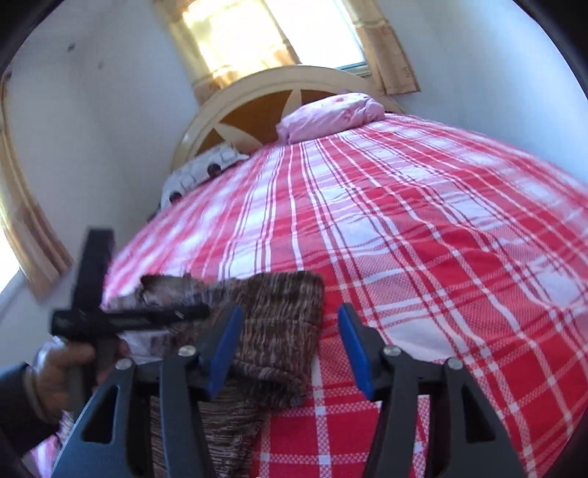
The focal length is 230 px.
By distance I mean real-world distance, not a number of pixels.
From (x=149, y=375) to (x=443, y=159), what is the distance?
1.631 feet

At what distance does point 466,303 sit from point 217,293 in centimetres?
23.5

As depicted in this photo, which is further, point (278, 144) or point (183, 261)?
point (278, 144)

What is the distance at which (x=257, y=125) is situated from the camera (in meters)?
1.376

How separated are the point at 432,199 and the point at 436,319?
18.8 centimetres

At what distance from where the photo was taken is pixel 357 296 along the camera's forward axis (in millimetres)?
190

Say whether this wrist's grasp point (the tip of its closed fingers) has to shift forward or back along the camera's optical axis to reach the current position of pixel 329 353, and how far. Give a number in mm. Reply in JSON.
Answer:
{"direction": "forward", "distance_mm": 27}

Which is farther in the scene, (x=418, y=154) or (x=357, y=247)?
(x=418, y=154)

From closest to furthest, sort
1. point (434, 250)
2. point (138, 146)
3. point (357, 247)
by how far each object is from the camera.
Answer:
point (434, 250), point (357, 247), point (138, 146)

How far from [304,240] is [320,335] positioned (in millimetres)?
150

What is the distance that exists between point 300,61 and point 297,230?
146.9 centimetres

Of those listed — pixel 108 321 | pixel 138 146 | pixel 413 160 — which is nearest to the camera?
pixel 108 321

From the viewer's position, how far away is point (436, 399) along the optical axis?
54 millimetres

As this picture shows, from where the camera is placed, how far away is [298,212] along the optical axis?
377 mm

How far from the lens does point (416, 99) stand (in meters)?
1.117

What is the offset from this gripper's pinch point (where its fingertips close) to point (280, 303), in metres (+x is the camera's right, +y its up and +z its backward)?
(-0.009, -0.009, -0.067)

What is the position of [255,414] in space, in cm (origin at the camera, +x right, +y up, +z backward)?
(-2.5, -11.6, -12.9)

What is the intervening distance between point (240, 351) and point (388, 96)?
1.590m

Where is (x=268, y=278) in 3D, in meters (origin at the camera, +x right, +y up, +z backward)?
(-0.021, -0.027, -0.221)

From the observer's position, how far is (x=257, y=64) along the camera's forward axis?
1.151 meters

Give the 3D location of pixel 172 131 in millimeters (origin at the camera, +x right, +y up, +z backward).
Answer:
(-924, 943, -1424)

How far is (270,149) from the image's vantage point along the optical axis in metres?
1.179

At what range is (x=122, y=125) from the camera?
52.37 inches

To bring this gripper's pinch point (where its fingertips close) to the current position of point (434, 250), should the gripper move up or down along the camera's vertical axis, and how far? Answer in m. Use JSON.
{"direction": "up", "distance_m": 0.037}

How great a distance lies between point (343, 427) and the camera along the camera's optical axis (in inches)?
4.18

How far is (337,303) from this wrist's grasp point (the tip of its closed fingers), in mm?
76
